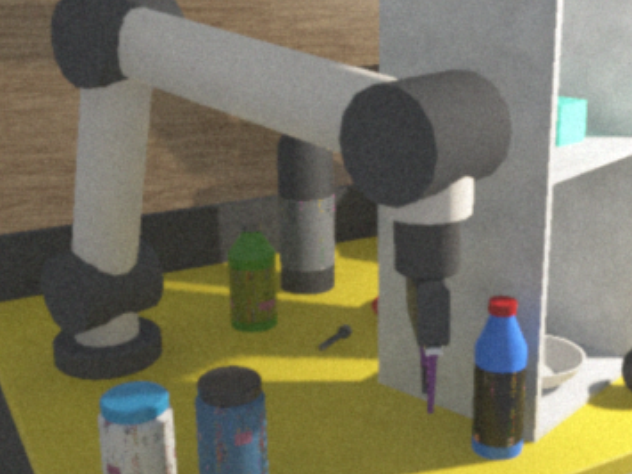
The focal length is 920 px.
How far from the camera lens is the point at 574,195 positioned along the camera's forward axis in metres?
1.205

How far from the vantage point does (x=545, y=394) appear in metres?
1.116

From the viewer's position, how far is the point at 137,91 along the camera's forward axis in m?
1.087

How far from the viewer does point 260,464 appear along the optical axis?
0.888 meters

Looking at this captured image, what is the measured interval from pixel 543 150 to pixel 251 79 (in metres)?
0.304

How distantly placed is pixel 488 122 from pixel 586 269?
49.8 centimetres

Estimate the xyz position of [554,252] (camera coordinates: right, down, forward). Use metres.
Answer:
(0.327, 0.021, 1.248)

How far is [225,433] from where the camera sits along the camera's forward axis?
0.861 metres

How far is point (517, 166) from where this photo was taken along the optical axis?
95.6 cm

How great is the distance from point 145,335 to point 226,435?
41.6 centimetres

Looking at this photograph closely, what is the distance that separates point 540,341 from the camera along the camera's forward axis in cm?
99.0

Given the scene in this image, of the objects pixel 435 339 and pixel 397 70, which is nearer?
pixel 435 339

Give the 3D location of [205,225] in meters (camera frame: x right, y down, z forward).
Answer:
(-0.188, -0.020, 1.588)

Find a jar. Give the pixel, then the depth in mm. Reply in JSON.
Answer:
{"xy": [232, 446], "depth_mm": 865}

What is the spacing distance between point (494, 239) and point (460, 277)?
0.069 metres

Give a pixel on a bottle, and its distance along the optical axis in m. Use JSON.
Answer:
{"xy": [305, 216], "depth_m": 1.429}

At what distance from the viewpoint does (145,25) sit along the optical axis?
1.007m
